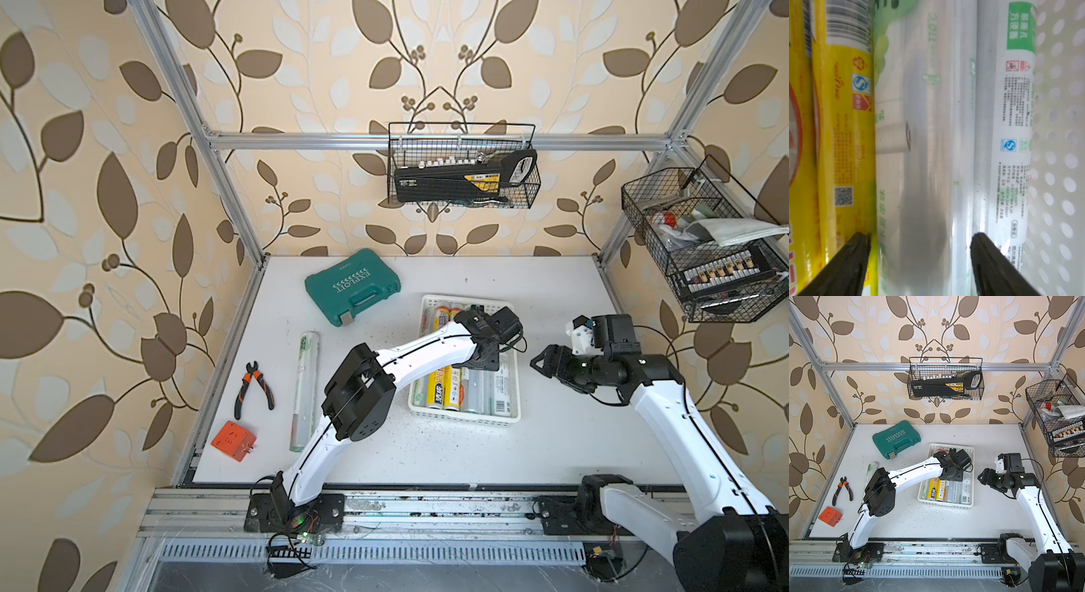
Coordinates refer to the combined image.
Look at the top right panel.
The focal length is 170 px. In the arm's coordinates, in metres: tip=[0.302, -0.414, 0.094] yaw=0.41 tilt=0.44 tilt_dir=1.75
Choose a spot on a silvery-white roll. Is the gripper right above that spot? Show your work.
Silvery-white roll: at (922, 128)
Going straight down, the gripper lands at: (920, 240)
Gap right in the picture ≈ 0.001 m
Gap up in the picture ≈ 0.060 m
Picture right, in the arm's axes = (cos(yaw), sin(yaw)) = (cos(0.41), sin(0.41)) = (0.917, 0.399)
Picture up, in the arm's axes = (-sin(yaw), cos(yaw)) = (-0.399, 0.917)
Move = gap right × picture right + gap up × picture up = 0.001 × (0.917, 0.399) + 0.060 × (-0.399, 0.917) = (-0.023, 0.055) m
New position = tip + move = (0.302, -0.414) + (-0.023, 0.055) = (0.279, -0.359) m
Distance to move = √((-0.023)² + 0.055²) = 0.060 m
Lined up (within 0.02 m)? 0.060 ≥ 0.02, so no
